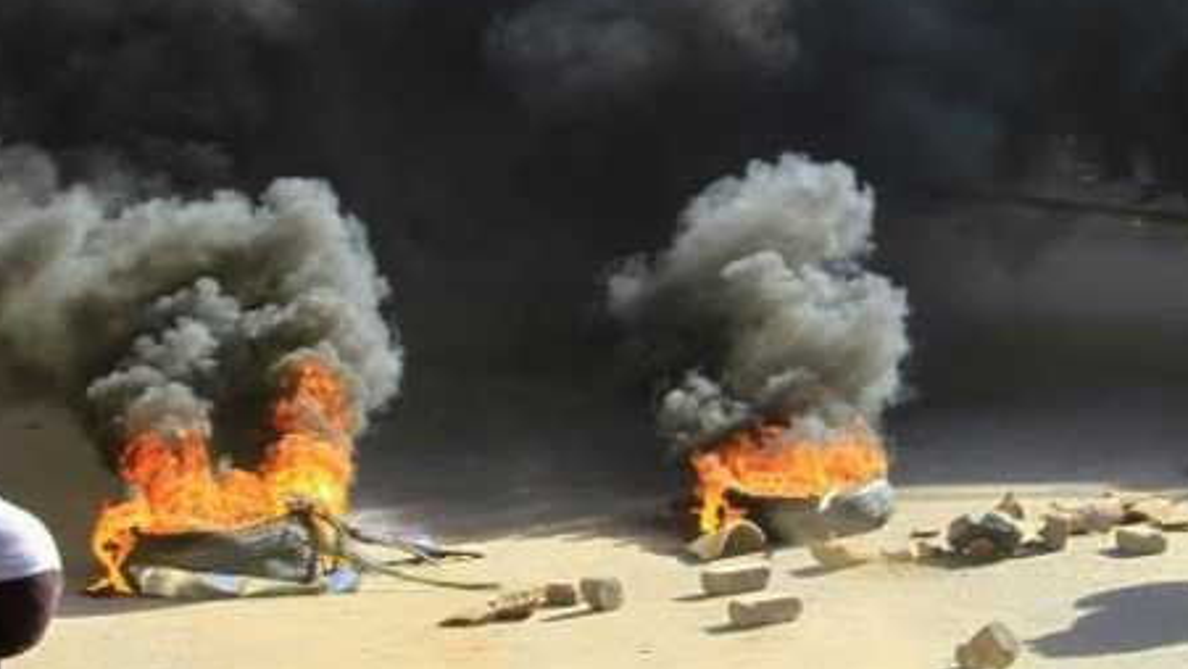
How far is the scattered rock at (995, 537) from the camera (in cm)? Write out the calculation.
Edges: (944, 556), (1037, 534)
Real size ~ 32.4 cm
Apparent size = sqrt((1037 - 944)**2 + (556 - 534)**2) = 96 px
Focal length ~ 2720 px
Distance from the camera = focal length * real size / apparent size = 2720 * 32.4 / 96 = 918.0 cm
